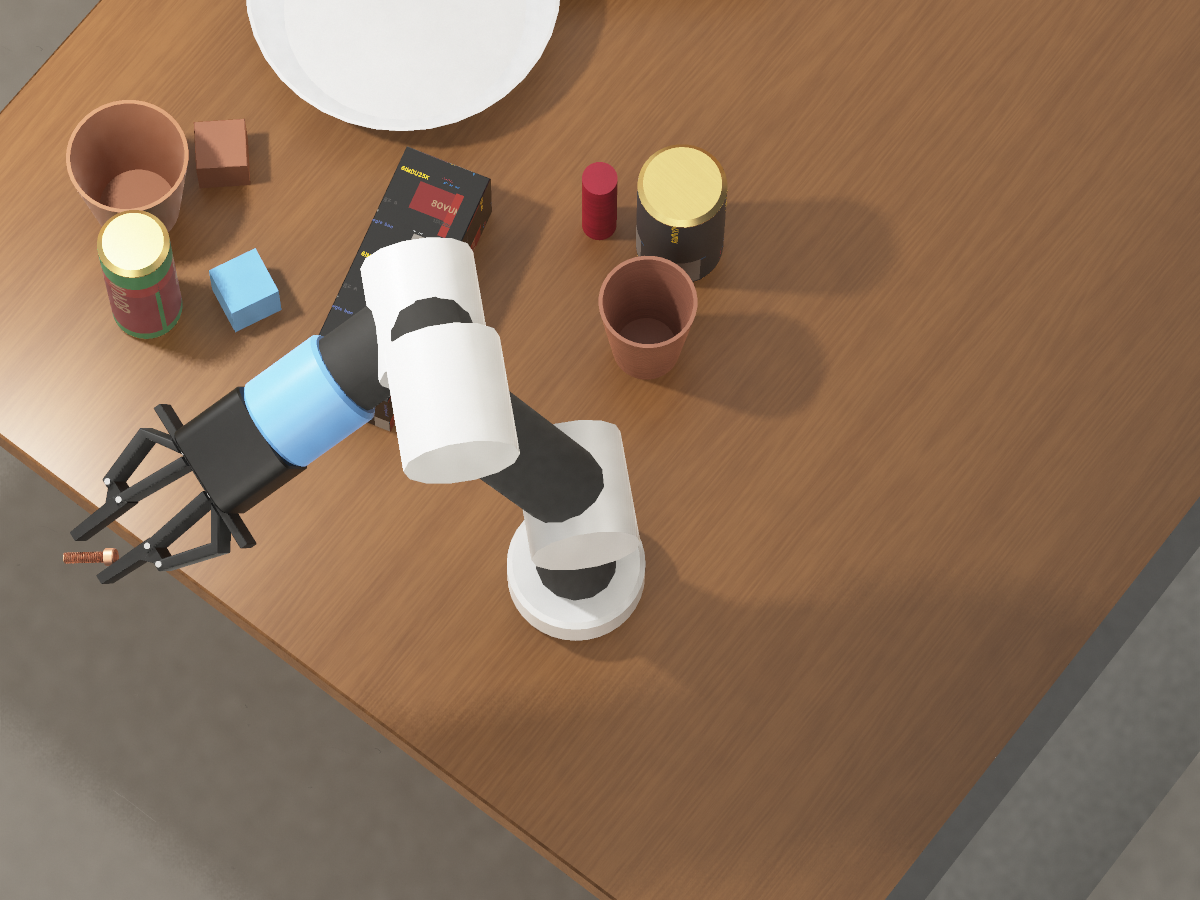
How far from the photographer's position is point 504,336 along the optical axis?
12.383ft

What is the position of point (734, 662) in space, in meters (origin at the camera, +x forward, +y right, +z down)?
(3.689, 0.099, 0.156)

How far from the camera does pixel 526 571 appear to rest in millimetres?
3675

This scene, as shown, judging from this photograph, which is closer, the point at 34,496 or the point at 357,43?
the point at 357,43

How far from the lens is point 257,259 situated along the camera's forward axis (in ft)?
12.31

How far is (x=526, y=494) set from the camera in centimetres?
342.7

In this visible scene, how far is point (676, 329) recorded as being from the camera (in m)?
3.76

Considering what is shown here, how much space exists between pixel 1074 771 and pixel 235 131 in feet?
2.67

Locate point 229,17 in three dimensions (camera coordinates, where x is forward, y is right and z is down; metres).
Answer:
(3.861, -0.284, -0.332)

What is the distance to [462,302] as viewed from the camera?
338.7 cm

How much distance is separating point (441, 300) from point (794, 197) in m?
0.51

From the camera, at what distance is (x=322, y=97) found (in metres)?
3.82

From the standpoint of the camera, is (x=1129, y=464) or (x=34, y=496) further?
(x=34, y=496)

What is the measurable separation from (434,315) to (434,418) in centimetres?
10.6

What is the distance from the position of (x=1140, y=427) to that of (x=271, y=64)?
0.71 m

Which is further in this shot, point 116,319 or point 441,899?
point 441,899

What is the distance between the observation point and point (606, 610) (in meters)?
3.67
